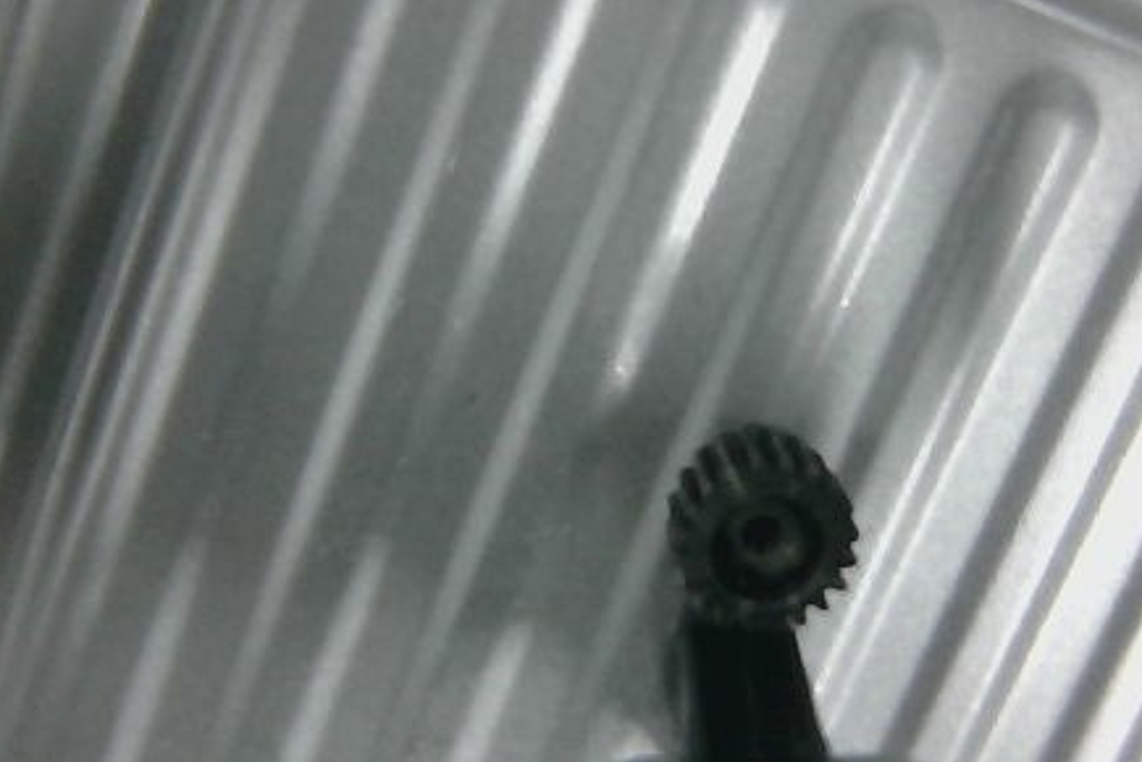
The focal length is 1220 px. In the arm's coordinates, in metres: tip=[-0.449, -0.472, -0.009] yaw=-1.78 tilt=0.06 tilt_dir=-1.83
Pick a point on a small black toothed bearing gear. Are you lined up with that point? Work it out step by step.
Small black toothed bearing gear: pixel (762, 532)
Where the gripper would land: (738, 707)
Error right in the picture ≈ 0.001 m
Error up in the picture ≈ 0.028 m
Picture right, in the arm's axes = (cos(yaw), sin(yaw)) = (cos(-1.78), sin(-1.78)) = (-0.208, -0.978)
Picture up, in the arm's axes = (-sin(yaw), cos(yaw)) = (0.978, -0.208)
Move = error right * picture right + error up * picture up = 0.001 * (-0.208, -0.978) + 0.028 * (0.978, -0.208) = (0.027, -0.007) m
Goal = tip + move = (-0.449, -0.472) + (0.027, -0.007) = (-0.422, -0.479) m
Distance to move = sqrt(0.027^2 + (-0.007)^2) = 0.028 m
Lined up (within 0.02 m)? 0.028 >= 0.02, so no
